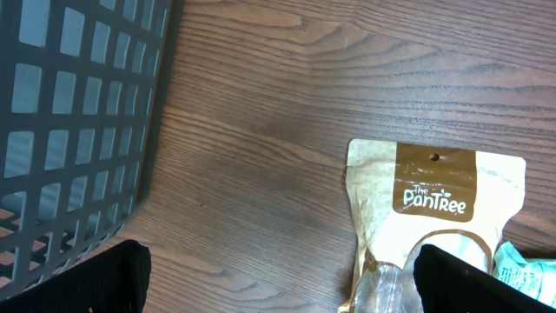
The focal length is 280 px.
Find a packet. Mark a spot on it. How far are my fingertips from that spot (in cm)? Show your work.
Where the fingertips would meet: pixel (276, 257), depth ≈ 9.5 cm
Packet: pixel (437, 196), depth ≈ 24.6 cm
Forward = object depth − fingertip depth = 24.6 − 9.5 = 15.1 cm
Right of the fingertips ≈ 13.9 cm
Down from the fingertips ≈ 0.0 cm
Total distance = √(forward² + right² + down²) = √(15.1² + 13.9² + 0.0²) = 20.5 cm
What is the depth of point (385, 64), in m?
0.267
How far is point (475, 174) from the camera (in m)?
0.248
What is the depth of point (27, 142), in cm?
15.6
